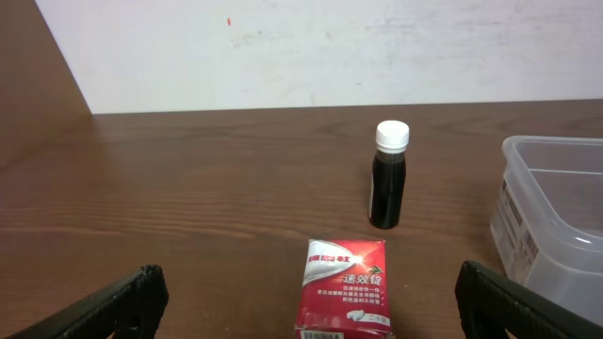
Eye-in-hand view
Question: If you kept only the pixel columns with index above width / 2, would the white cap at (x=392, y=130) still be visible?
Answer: yes

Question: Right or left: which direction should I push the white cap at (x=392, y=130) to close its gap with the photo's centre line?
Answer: left

